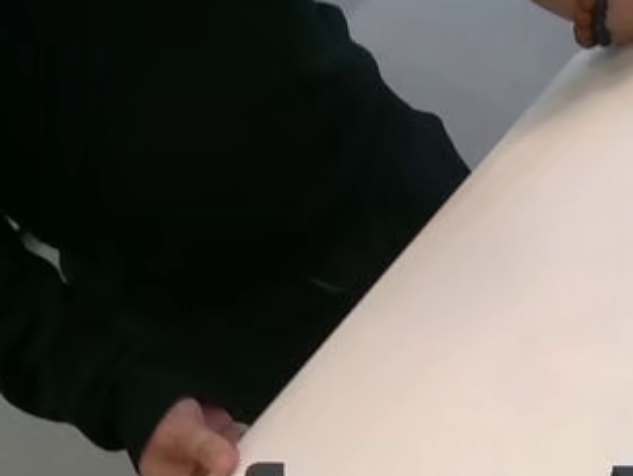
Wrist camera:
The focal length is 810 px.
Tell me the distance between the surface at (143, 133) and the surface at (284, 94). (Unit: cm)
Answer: 12.7 centimetres
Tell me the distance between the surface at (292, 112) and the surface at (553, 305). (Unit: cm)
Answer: 37.7 centimetres
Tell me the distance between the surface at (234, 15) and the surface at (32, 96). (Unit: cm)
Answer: 17.0 centimetres
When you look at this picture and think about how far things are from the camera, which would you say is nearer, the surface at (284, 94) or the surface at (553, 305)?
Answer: the surface at (553, 305)
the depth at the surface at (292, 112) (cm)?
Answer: 73.3 centimetres
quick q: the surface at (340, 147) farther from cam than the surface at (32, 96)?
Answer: yep
